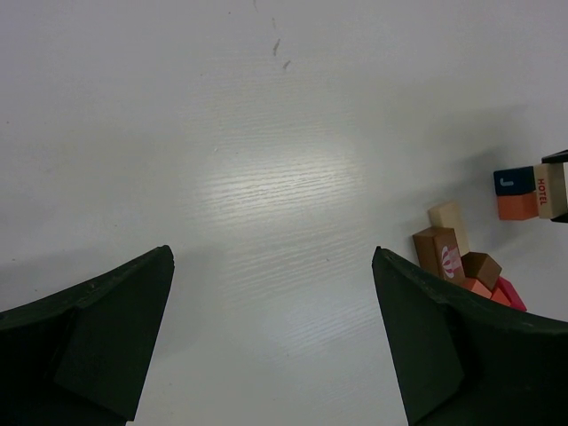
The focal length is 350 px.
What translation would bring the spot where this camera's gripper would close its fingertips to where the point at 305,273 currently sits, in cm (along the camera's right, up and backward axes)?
(2.3, -3.6, -16.4)

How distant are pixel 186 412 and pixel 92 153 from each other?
21.1 cm

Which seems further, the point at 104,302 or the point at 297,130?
the point at 297,130

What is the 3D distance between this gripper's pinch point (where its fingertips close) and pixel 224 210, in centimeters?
14.5

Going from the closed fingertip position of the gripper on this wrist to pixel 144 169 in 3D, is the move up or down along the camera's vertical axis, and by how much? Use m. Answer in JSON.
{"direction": "up", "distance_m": 0.052}

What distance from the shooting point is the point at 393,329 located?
0.405 ft

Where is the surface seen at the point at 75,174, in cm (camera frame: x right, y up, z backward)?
(-15.0, 2.8, -24.5)

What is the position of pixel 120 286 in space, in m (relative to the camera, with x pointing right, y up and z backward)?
(-0.050, -0.022, -0.103)

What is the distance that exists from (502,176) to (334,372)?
294mm

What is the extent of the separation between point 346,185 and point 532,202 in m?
0.227

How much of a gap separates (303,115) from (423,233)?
172 millimetres

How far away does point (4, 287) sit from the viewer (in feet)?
0.750

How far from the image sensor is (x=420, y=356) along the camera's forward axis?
0.326ft

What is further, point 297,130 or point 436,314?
point 297,130

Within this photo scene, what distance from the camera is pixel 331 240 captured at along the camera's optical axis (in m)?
0.324

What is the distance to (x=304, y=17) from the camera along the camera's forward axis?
315mm

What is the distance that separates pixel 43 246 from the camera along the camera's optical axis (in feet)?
0.778

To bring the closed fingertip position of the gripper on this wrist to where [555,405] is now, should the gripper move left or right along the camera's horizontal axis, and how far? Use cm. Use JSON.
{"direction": "right", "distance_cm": 4.9}

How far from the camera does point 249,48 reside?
0.966ft

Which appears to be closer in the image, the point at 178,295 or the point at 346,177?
the point at 178,295

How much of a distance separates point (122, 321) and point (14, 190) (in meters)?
0.190

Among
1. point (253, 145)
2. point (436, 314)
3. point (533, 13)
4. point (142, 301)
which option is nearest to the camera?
point (436, 314)

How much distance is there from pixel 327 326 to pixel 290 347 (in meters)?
0.039

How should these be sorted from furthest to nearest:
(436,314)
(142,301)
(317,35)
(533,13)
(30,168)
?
1. (533,13)
2. (317,35)
3. (30,168)
4. (142,301)
5. (436,314)

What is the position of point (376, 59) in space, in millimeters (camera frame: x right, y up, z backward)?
(89, 154, -345)

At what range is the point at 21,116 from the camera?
23.3 cm

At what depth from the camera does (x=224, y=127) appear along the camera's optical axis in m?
0.286
